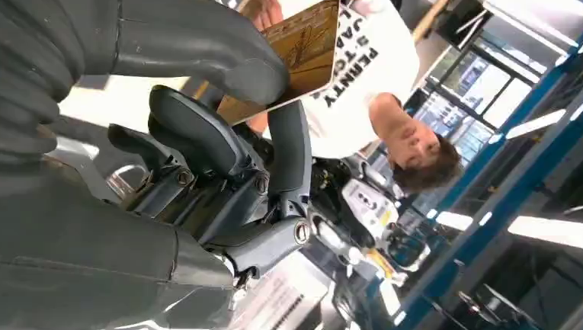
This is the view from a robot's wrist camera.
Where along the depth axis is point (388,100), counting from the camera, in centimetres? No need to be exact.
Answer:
110cm
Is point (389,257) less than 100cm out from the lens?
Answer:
No
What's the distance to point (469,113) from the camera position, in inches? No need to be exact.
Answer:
247in
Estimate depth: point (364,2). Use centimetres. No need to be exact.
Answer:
106cm
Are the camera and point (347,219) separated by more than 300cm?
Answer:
No
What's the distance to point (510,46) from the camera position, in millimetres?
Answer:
6139mm
